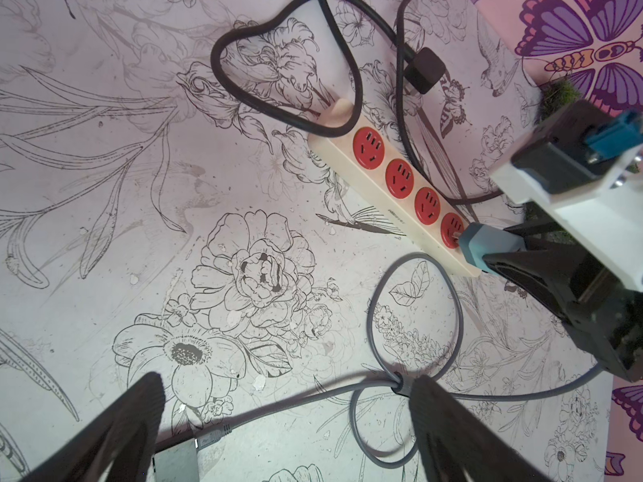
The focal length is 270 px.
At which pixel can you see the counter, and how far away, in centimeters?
[62,250], 15.8 centimeters

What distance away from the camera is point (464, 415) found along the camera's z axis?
7.7 cm

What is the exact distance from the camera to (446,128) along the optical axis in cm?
36.9

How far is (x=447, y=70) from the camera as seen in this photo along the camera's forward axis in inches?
14.76

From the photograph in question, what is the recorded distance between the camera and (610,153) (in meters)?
0.152

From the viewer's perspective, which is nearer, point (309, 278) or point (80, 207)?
point (80, 207)

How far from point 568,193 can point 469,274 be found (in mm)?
195

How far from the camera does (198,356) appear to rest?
202 mm

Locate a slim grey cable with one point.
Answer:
[397, 380]

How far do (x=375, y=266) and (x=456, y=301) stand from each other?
0.137 metres

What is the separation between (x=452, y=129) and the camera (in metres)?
0.375

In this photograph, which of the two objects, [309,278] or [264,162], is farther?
[309,278]

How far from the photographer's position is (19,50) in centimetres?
14.9

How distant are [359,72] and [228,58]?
4.93 inches

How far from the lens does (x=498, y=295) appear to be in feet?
1.363

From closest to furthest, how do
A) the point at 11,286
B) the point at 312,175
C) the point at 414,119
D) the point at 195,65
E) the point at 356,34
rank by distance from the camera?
the point at 11,286
the point at 195,65
the point at 312,175
the point at 356,34
the point at 414,119

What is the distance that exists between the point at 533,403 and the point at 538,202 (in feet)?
1.390

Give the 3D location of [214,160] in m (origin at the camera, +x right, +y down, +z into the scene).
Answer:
(-0.089, -0.062, 0.212)

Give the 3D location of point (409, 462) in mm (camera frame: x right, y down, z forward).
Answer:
(94, 228, 316)
